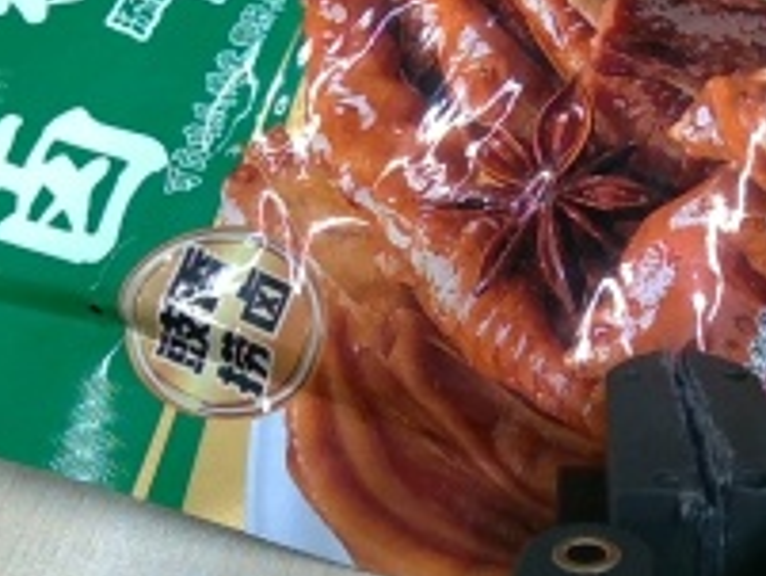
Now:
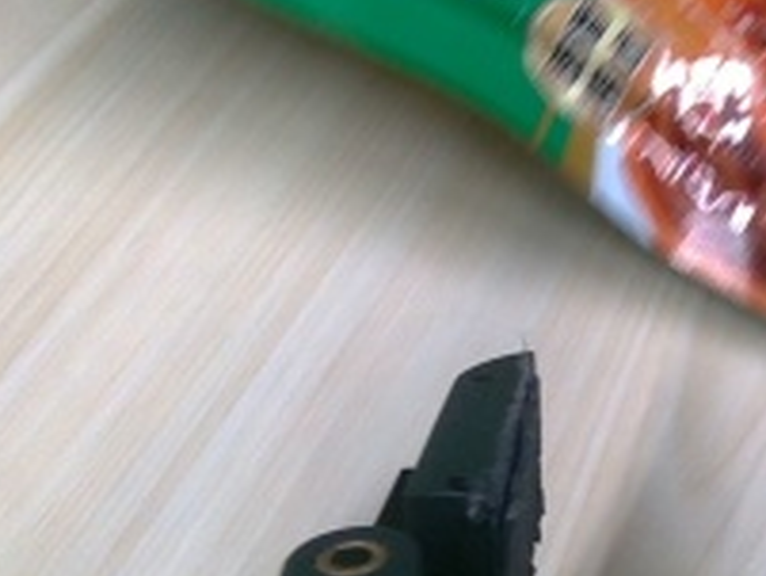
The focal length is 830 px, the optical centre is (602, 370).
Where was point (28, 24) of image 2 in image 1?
out of view
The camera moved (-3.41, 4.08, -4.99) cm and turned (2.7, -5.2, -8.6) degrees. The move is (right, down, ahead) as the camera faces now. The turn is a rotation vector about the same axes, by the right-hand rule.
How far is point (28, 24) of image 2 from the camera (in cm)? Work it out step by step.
Same point in image 1: out of view, so can't triangulate
Depth ≈ 17.7 cm
